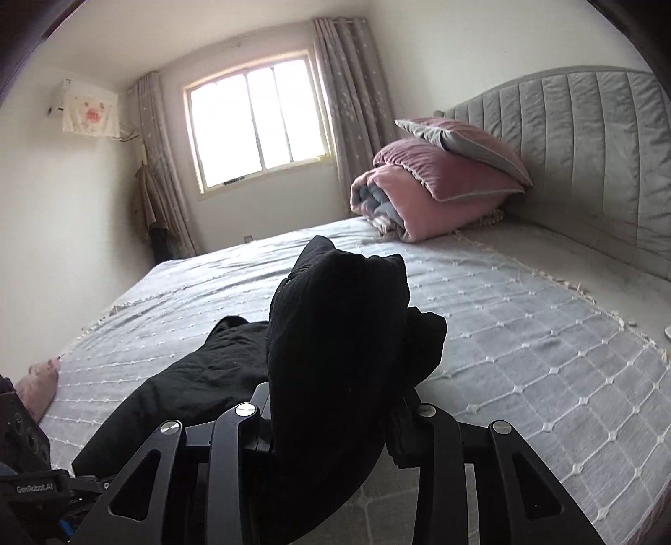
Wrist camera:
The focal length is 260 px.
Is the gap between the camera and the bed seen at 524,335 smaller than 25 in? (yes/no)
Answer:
Yes
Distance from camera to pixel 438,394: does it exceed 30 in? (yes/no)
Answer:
No
